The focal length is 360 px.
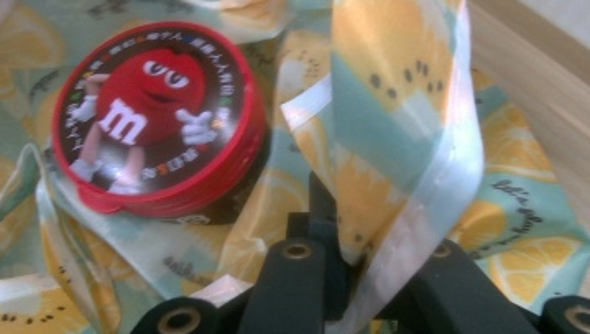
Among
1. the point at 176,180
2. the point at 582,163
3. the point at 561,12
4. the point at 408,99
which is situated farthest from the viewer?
the point at 582,163

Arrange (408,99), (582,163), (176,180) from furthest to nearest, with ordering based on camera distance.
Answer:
(582,163) > (176,180) > (408,99)

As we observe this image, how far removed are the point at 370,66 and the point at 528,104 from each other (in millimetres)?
163

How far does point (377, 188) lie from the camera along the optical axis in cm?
6.6

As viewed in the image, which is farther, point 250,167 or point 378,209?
point 250,167

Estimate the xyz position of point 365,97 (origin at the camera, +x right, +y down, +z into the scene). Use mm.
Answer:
(12, -12, 61)

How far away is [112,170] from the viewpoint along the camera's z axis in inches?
4.24

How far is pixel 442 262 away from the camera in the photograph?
6.7 centimetres

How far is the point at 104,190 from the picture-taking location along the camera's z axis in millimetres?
107

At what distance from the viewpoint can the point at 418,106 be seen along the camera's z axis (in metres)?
0.060

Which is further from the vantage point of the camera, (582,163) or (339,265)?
(582,163)

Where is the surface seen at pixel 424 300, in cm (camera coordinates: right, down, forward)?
(2.2, 2.3, 6.0)

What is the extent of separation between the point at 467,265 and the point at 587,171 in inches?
5.78

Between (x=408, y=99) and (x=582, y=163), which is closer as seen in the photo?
(x=408, y=99)

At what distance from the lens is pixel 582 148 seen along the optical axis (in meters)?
0.168

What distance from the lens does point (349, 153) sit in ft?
0.218

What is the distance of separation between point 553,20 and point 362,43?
0.135 metres

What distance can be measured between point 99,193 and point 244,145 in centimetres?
4.4

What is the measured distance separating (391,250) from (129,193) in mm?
77

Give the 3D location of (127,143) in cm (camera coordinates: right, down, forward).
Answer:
(-5.0, -0.7, 10.9)

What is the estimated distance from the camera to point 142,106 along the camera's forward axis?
11.2cm

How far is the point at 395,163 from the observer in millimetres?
63

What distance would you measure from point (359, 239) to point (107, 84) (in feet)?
0.311
